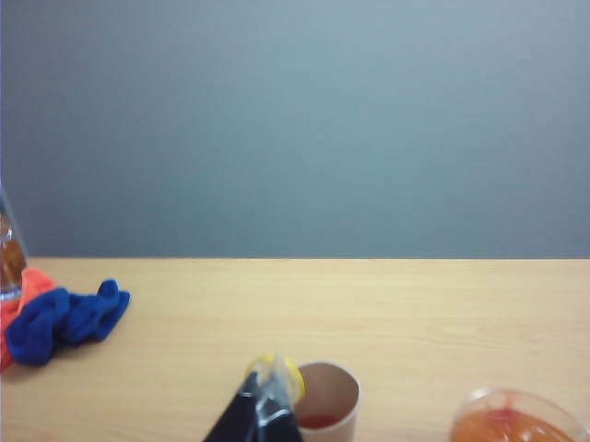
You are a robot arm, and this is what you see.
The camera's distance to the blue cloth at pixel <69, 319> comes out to 55.7 cm.
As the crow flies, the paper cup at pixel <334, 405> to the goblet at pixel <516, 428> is 20.9 cm.
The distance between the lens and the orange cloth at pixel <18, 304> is 60.2 cm.
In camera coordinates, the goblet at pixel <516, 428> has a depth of 20.9 cm.
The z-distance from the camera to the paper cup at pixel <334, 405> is 39.1 cm.
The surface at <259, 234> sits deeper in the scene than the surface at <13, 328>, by 21.0 cm.
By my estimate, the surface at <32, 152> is 73.0 cm from the camera.
